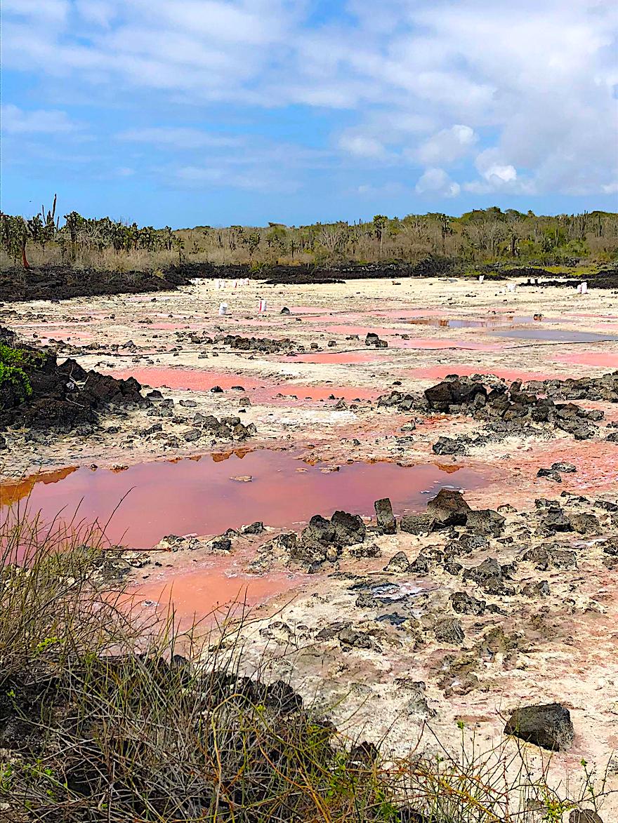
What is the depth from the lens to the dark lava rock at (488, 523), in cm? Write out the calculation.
Opposite edges: (466, 523), (504, 523)
Actual span parallel to the image plane ≈ 32.4 cm
Span in the image = 504 - 466 = 38 px
Focal length ≈ 780 px
Depth = focal length * actual span / span in the image = 780 * 32.4 / 38 = 665.1 cm
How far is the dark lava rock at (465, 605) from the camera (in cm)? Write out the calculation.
Opposite edges: (449, 599), (485, 602)
Actual span parallel to the image plane ≈ 23.5 cm
Span in the image = sqrt((485 - 449)^2 + (602 - 599)^2) = 36 px
Depth = focal length * actual span / span in the image = 780 * 23.5 / 36 = 509.2 cm
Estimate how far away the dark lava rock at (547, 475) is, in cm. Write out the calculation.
Opposite edges: (536, 473), (561, 480)
Actual span parallel to the image plane ≈ 27.3 cm
Span in the image = sqrt((561 - 536)^2 + (480 - 473)^2) = 26 px
Depth = focal length * actual span / span in the image = 780 * 27.3 / 26 = 819.0 cm
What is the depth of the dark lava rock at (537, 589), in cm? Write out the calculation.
Opposite edges: (520, 592), (549, 587)
Actual span parallel to the image plane ≈ 20.1 cm
Span in the image = sqrt((549 - 520)^2 + (592 - 587)^2) = 29 px
Depth = focal length * actual span / span in the image = 780 * 20.1 / 29 = 540.6 cm
